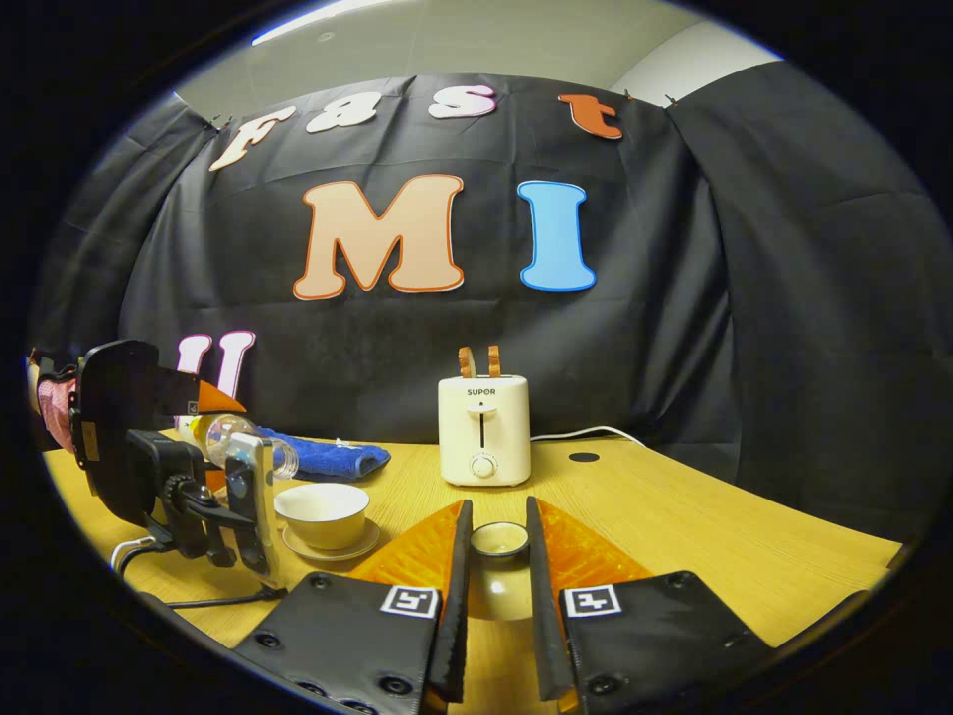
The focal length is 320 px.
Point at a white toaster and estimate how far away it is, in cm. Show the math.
Position in the image: (483, 403)
Edges: (439, 432), (529, 430)
Size in pixels = sqrt((529 - 439)^2 + (432 - 430)^2) = 90 px
Physical size: about 12.8 cm
Depth = focal length * physical size / size in pixels = 320 * 12.8 / 90 = 45.5 cm
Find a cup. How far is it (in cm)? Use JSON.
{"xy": [320, 509], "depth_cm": 23.6}
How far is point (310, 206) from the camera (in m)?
0.599
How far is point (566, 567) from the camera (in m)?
0.082
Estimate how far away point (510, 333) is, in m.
0.698
